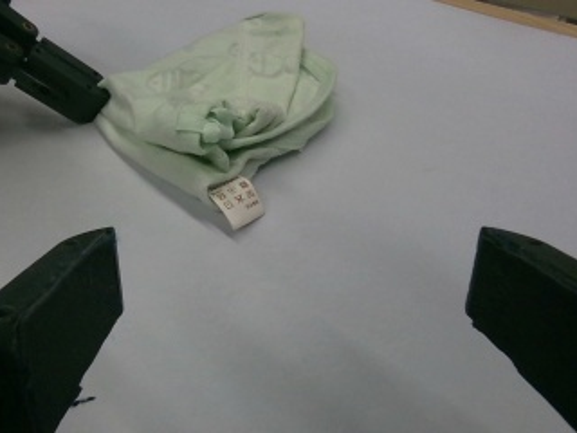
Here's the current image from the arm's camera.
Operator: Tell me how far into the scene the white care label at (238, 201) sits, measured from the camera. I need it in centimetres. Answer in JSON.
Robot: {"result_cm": 16.7}
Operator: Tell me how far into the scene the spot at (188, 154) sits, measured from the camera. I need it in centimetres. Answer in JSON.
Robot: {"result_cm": 17.3}
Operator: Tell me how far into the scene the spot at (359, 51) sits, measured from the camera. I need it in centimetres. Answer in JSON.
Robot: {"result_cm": 28.2}
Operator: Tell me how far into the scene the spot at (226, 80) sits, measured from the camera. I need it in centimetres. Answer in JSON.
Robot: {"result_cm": 21.5}
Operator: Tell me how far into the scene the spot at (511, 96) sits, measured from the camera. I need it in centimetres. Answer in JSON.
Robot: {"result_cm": 25.0}
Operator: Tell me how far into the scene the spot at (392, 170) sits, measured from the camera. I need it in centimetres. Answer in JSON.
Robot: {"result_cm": 19.7}
